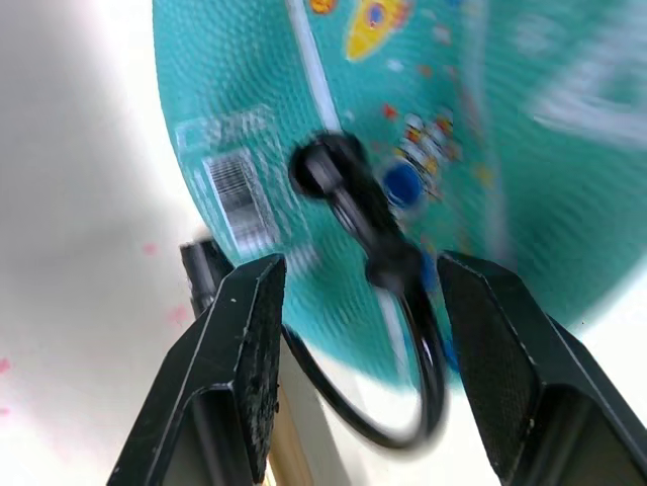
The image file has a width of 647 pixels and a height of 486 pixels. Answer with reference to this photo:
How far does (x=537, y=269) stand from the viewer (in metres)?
0.087

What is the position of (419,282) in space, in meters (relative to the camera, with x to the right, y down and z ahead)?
(0.021, 0.010, 0.088)

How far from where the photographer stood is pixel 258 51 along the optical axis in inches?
4.81

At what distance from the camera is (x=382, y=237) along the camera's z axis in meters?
0.091

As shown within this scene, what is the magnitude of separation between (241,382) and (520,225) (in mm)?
68

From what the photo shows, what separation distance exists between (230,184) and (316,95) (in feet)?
0.134

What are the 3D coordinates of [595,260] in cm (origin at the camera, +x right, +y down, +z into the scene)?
(5.5, 0.4, 7.9)

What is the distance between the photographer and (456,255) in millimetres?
95

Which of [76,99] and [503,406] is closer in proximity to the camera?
[503,406]

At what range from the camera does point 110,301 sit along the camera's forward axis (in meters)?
0.201

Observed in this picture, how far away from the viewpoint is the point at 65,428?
7.82 inches

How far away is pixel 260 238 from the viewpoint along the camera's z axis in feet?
0.437

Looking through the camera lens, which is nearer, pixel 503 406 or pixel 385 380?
pixel 503 406

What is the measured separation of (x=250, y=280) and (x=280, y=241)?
5.7 cm

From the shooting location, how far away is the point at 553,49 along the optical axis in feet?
0.248

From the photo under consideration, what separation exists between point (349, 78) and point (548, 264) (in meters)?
0.080

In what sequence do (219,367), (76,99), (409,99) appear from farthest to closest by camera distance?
(76,99), (409,99), (219,367)

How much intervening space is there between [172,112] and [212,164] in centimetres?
2.1

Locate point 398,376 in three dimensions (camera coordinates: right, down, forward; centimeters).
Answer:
(2.3, 4.3, 12.2)

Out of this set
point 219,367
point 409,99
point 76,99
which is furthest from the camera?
point 76,99

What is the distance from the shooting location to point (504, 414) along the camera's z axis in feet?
0.218

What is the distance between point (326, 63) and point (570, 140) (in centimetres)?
7.7

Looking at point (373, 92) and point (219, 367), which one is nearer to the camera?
point (219, 367)
